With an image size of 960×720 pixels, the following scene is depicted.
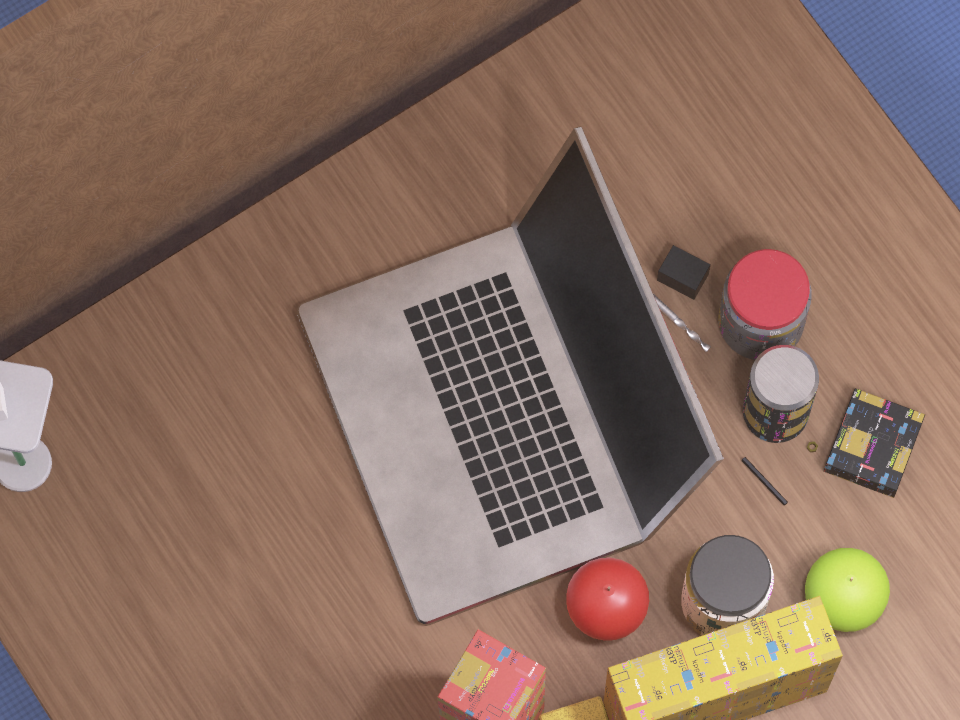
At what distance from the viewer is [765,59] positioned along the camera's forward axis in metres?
3.390

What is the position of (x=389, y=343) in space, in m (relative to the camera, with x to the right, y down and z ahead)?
(-0.090, -0.016, 3.290)

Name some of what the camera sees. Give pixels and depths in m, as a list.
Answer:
- block [683, 272]: 3.290 m
- box [874, 443]: 3.237 m

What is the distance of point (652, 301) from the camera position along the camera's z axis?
3084 mm

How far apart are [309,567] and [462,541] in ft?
0.501

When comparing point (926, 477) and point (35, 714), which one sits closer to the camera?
point (926, 477)

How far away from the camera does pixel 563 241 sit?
3221 millimetres

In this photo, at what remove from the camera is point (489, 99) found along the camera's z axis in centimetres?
338.0

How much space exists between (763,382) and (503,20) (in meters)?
0.525

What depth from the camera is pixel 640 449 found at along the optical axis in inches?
125.14

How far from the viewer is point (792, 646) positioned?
3.035 meters

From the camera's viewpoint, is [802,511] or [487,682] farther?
[802,511]

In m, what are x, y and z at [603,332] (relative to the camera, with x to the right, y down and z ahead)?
(0.120, -0.027, 3.189)

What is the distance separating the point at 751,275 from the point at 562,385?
223mm

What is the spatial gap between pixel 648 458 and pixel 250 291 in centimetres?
45.3

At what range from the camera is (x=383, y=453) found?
3.256 meters

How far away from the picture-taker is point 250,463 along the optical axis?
3.267 metres

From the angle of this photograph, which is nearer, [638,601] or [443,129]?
[638,601]
